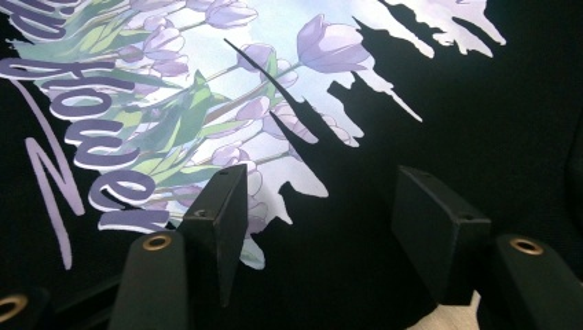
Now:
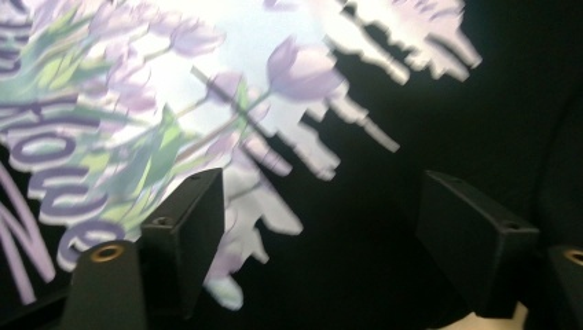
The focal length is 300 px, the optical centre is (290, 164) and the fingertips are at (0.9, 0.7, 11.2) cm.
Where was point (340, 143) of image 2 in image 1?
[366, 113]
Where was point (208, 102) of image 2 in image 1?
[238, 68]
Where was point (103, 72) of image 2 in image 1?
[141, 39]
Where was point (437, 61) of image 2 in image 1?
[461, 41]
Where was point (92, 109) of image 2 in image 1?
[129, 71]
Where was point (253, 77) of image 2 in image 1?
[283, 50]
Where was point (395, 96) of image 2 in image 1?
[419, 72]
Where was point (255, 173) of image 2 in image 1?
[284, 140]
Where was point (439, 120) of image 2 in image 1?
[463, 95]
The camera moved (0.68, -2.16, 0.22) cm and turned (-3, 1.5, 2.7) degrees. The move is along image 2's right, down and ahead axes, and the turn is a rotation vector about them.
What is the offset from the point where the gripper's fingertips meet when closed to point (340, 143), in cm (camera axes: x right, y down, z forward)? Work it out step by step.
Same point in image 1: (366, 113)
Lens distortion: small
With the camera's turn undone = (366, 113) rotated by (3, -1.5, -2.7) degrees = (356, 94)
Disparity in y = 94 - 143 = -49 px
Pixels from centre = 94 - 164 = -70 px
Depth = (focal length × move down - pixels from centre × move ahead) / disparity = (300 × (-2.16) - (-70) × 0.22) / (-49) = (-648 - (-15.4)) / (-49) = -632.6 / (-49) = 12.9 cm
Right of the camera = (x - centre x) × depth / focal length = (340 - 290) × 12.9 / 300 = 2.1 cm
Down from the camera = (y - centre y) × depth / focal length = (143 - 164) × 12.9 / 300 = -0.9 cm
From the fingertips = (right, down, depth) - fingertips = (2.1, -0.9, 12.9) - (0.9, 0.7, 11.2) = (1.2, -1.6, 1.7) cm
If I closed now, would that point be between the fingertips? no
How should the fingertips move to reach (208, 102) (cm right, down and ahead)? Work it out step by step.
Same point in image 1: (238, 68)
Lens distortion: small
With the camera's turn undone = (238, 68) rotated by (3, -1.5, -2.7) degrees = (224, 53)
Disparity in y = 53 - 102 = -49 px
Pixels from centre = 53 - 164 = -111 px
Depth = (focal length × move down - pixels from centre × move ahead) / disparity = (300 × (-2.16) - (-111) × 0.22) / (-49) = (-648 - (-24.42)) / (-49) = -623.58 / (-49) = 12.7 cm
Right of the camera = (x - centre x) × depth / focal length = (208 - 290) × 12.7 / 300 = -3.5 cm
Down from the camera = (y - centre y) × depth / focal length = (102 - 164) × 12.7 / 300 = -2.6 cm
From the fingertips = (right, down, depth) - fingertips = (-3.5, -2.6, 12.7) - (0.9, 0.7, 11.2) = (-4.4, -3.3, 1.5) cm
If I closed now, would that point be between the fingertips? no
